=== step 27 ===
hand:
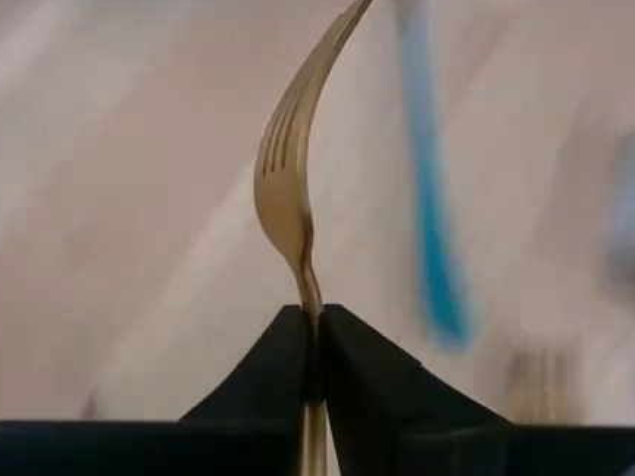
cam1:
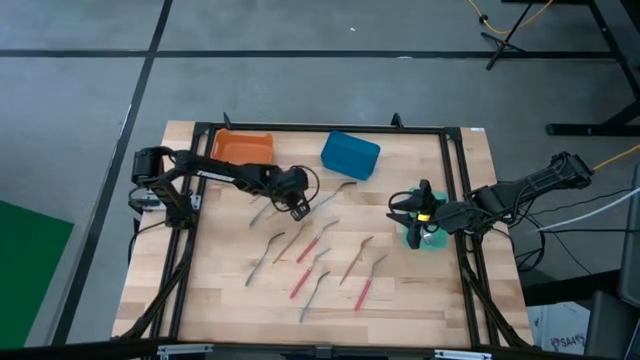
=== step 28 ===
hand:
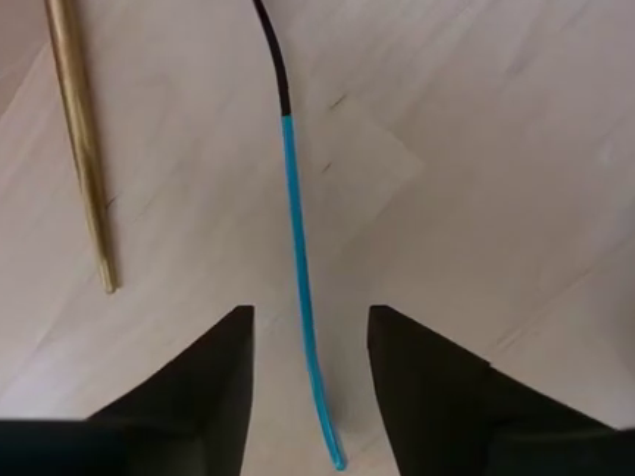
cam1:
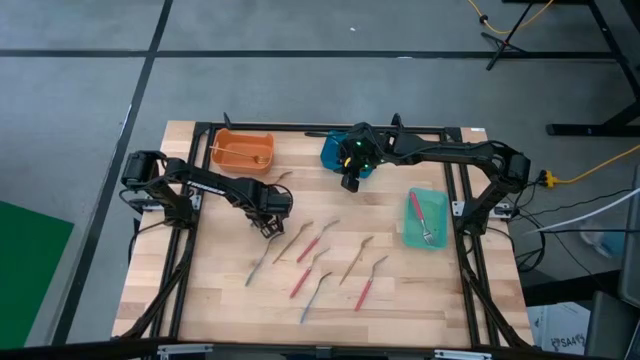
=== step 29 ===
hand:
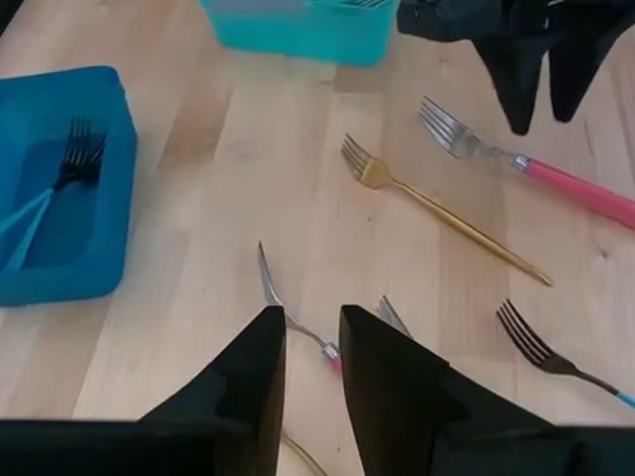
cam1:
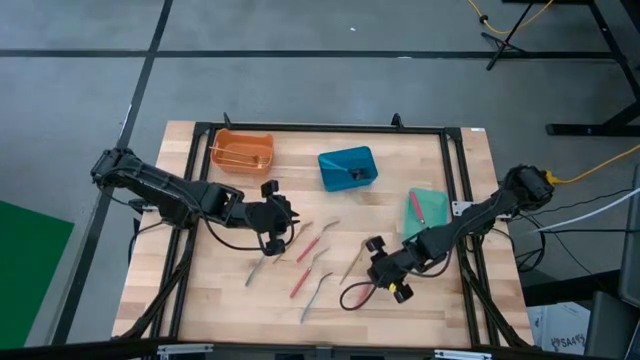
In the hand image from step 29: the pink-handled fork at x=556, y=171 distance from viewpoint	37.3 cm
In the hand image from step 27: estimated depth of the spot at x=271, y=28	17.5 cm
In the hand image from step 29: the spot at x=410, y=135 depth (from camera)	41.3 cm
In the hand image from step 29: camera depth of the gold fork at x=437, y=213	37.2 cm
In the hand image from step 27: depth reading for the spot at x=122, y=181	15.6 cm
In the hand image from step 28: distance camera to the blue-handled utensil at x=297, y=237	12.6 cm
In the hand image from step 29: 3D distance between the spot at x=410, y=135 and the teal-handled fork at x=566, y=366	20.9 cm
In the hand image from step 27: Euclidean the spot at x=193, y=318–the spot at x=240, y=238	3.1 cm
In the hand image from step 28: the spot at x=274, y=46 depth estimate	11.3 cm
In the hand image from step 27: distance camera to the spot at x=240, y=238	16.0 cm
